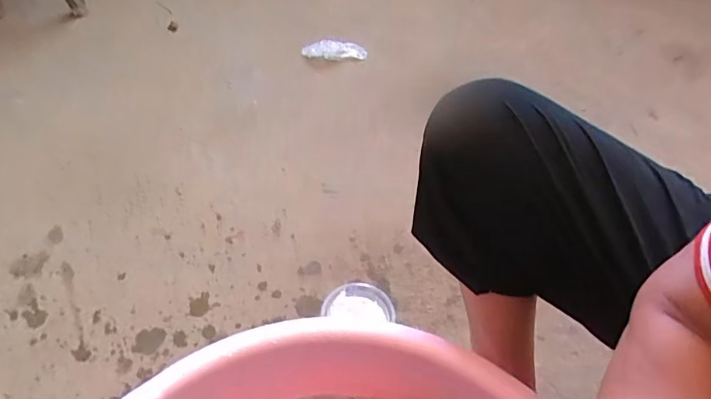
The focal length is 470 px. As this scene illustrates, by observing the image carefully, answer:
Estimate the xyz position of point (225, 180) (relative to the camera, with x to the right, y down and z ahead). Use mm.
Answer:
(-265, -39, 949)

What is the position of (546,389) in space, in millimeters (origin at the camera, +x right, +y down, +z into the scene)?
(286, 284, 695)

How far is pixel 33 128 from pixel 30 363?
563 mm

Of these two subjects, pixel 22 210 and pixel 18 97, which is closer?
pixel 22 210

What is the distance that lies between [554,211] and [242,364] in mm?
356

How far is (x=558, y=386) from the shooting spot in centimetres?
69.9

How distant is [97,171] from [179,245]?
266 mm

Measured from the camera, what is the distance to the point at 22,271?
2.628 feet

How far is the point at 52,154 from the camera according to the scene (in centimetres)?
96.7

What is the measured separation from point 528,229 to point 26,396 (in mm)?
721

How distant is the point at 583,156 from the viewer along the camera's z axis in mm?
394

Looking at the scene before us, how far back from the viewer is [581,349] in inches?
28.85

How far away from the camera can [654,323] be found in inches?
10.39

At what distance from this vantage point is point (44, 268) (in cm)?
80.4

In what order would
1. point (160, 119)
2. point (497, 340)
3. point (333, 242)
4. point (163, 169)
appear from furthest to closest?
point (160, 119) → point (163, 169) → point (333, 242) → point (497, 340)

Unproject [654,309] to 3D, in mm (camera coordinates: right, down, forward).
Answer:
(173, 64, 270)

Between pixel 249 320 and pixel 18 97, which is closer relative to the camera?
pixel 249 320

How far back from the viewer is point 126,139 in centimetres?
100.6

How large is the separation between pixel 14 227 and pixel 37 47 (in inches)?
26.98

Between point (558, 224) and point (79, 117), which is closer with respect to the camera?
point (558, 224)

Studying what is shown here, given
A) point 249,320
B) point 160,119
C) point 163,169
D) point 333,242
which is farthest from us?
point 160,119

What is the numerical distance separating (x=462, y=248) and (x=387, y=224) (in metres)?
0.418

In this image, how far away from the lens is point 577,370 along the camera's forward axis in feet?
2.343
